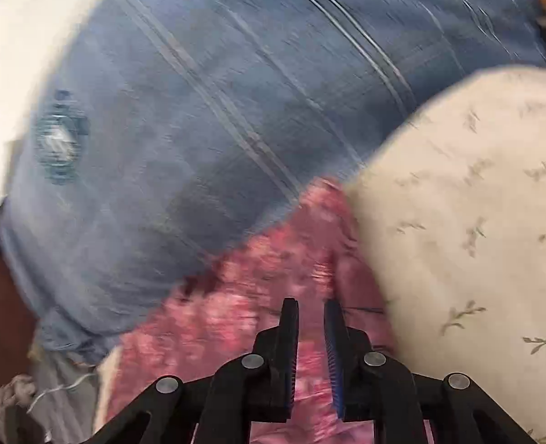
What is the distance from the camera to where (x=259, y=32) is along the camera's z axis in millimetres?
240

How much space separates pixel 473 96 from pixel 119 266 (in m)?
0.500

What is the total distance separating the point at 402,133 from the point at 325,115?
0.079 m

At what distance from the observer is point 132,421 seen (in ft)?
0.175

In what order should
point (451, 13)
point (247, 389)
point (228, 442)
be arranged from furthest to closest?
point (451, 13)
point (247, 389)
point (228, 442)

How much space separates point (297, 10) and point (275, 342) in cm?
28.5

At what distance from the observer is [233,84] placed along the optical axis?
0.885 feet

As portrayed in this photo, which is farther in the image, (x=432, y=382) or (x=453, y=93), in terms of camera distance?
(x=453, y=93)

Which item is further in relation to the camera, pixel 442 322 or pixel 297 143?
pixel 297 143

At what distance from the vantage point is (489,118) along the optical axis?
161 millimetres

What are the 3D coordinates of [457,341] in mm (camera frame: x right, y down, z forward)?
(95, 62, 113)

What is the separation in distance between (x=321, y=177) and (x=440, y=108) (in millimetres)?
146

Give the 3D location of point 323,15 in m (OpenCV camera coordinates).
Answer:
(0.043, -0.204, 0.219)

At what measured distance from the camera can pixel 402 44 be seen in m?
0.214

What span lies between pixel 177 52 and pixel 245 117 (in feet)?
0.390

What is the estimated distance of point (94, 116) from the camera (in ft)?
1.039

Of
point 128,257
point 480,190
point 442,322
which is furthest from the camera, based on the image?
point 128,257

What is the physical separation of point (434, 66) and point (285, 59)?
0.152 m

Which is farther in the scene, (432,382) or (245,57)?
(245,57)

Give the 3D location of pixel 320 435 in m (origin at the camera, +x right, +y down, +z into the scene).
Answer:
(0.023, 0.121, 0.124)

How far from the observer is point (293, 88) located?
258 millimetres

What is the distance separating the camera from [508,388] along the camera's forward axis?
3.04 inches

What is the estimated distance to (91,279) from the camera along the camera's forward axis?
1.365 feet
